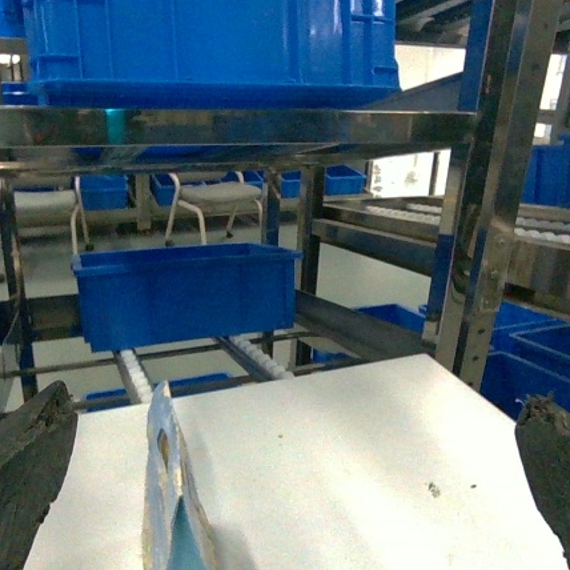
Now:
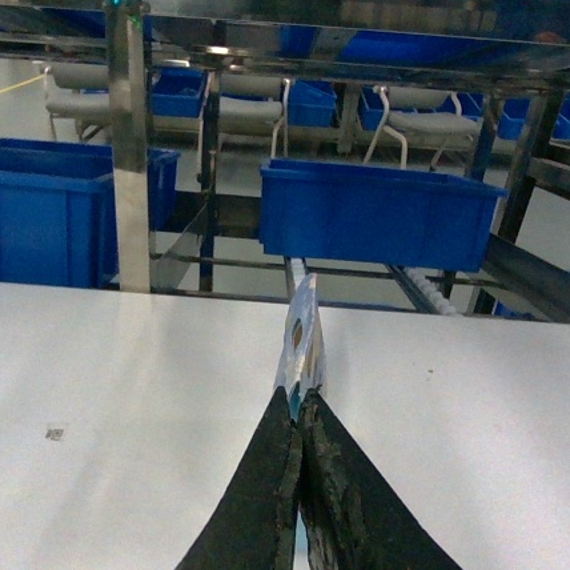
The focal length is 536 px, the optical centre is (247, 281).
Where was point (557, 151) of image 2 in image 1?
[330, 211]
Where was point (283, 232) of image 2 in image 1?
[107, 327]
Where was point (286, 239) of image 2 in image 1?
[112, 333]
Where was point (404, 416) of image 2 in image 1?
[268, 486]
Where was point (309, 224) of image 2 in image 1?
[132, 314]
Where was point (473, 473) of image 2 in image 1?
[339, 522]
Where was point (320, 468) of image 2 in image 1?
on the gripper
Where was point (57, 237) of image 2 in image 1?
out of view
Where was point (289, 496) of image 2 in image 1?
on the gripper
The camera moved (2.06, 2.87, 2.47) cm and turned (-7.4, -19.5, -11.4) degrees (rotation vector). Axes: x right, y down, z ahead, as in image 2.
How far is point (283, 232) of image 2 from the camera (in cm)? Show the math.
Same point in image 1: (107, 327)
Lens distortion: small
Without the rotation = (107, 327) rotated by (7.4, 19.5, 11.4) degrees = (292, 247)
Shift in y = 247 − 232 = 15 px
Pixels from centre = 247 − 281 = -34 px
Depth = (focal length × move down − pixels from centre × move ahead) ÷ shift = (536 × 2.87 − (-34) × 2.47) ÷ 15 = (1538.32 − (-83.98)) ÷ 15 = 1622.3 ÷ 15 = 108.2 cm
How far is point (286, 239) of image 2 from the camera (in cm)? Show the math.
Same point in image 1: (112, 333)
Lens distortion: small
Without the rotation = (112, 333) rotated by (7.4, 19.5, 11.4) degrees = (296, 254)
Shift in y = 254 − 239 = 15 px
Pixels from centre = 254 − 281 = -27 px
Depth = (focal length × move down − pixels from centre × move ahead) ÷ shift = (536 × 2.87 − (-27) × 2.47) ÷ 15 = (1538.32 − (-66.69)) ÷ 15 = 1605.01 ÷ 15 = 107.0 cm
